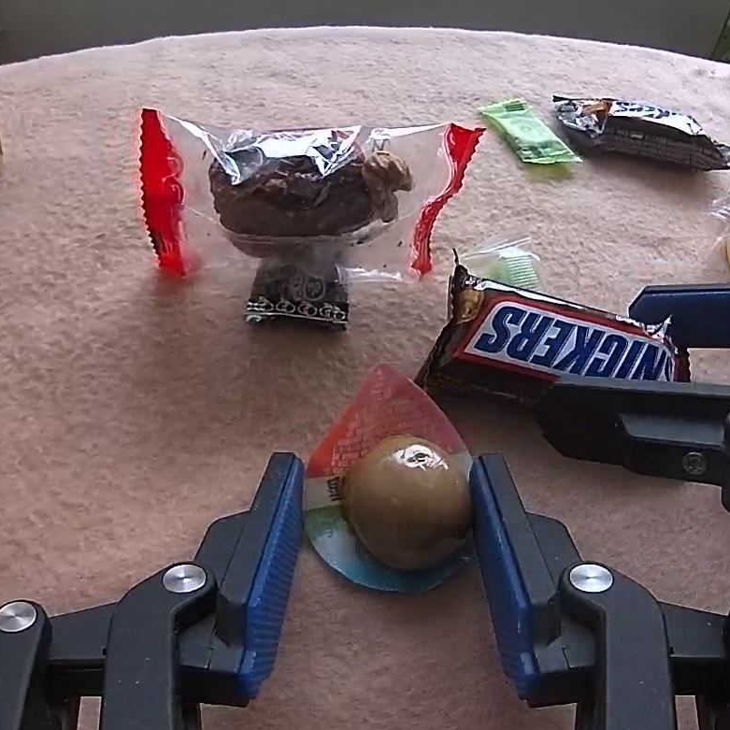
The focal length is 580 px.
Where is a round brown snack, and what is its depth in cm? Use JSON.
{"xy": [406, 495], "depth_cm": 10.8}
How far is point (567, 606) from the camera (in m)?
0.075
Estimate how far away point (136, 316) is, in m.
0.150
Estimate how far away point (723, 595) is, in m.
0.114
